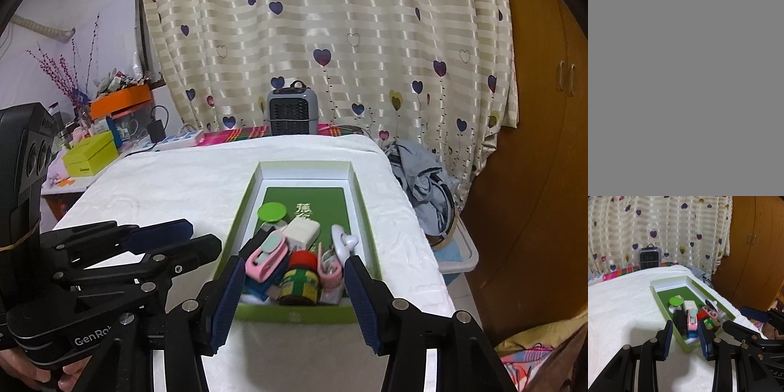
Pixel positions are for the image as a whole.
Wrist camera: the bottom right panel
**Question:** Estimate the true distance between the green box at (x=670, y=283) and the grey heater at (x=649, y=257). I need it in centimetres.
**Answer:** 18.9 cm.

**Question:** Distance of the pink clip at (x=692, y=319) relative to the white cloth at (x=609, y=309)? I need it in centimetres.
**Answer:** 24.7 cm.

**Question:** How far is the point at (x=616, y=348) from where the picture was taken? I need it in centimetres.
**Answer:** 13.1 cm.

**Question:** Give me the range from the camera to the green round lid at (x=675, y=301). I need it in centimetres.
**Answer:** 23.4 cm.

